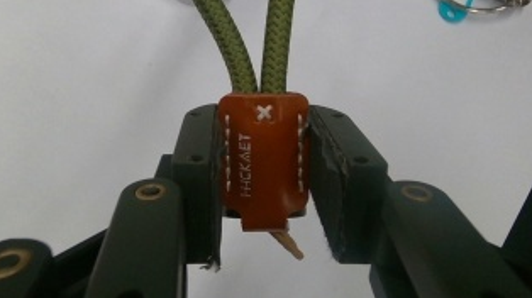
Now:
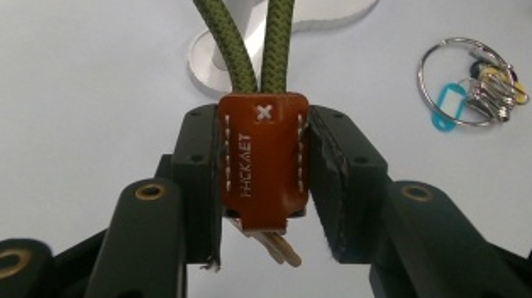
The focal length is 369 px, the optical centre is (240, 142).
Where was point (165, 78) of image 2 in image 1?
out of view
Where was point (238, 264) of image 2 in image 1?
hidden
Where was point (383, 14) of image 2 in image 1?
out of view
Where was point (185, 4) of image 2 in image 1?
out of view
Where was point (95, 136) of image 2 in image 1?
[69, 54]
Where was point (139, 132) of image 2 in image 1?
[115, 47]
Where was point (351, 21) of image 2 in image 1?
out of view
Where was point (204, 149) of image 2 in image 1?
on the gripper
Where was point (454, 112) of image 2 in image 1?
out of view
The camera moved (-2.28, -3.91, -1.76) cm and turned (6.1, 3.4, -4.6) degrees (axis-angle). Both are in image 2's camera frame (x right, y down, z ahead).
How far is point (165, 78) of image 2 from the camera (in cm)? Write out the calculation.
Match in image 1: out of view, so can't triangulate
Estimated depth ≈ 28.9 cm
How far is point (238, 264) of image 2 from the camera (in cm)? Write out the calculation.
Match in image 1: hidden, so can't triangulate
Estimated depth ≈ 26.1 cm
